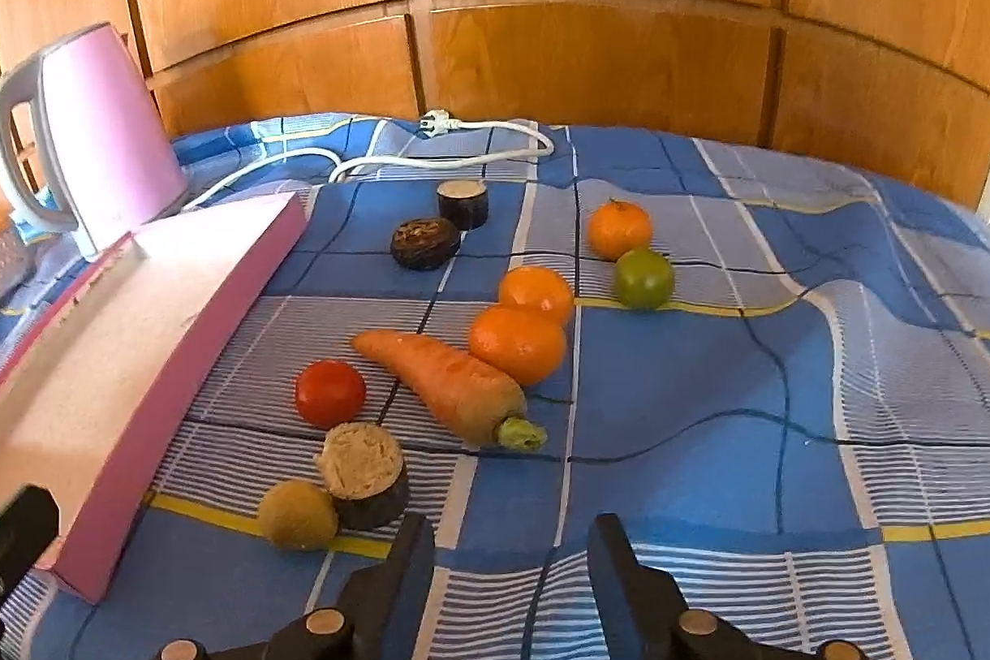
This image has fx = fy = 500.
If the picture were rotated 90 degrees to the left, would the green fruit @ (643, 274) sit above or below the carrot? Answer: Above
Which sits closer to the frame's right border: the carrot or the green fruit @ (643, 274)? Answer: The green fruit
Using top-left origin pixel coordinates, which of the green fruit @ (643, 274) or the carrot has the maximum vertical coordinate? Answer: The carrot
If the image is revealed gradually from the bottom up, which of the green fruit @ (643, 274) or the carrot appears last? Answer: The green fruit
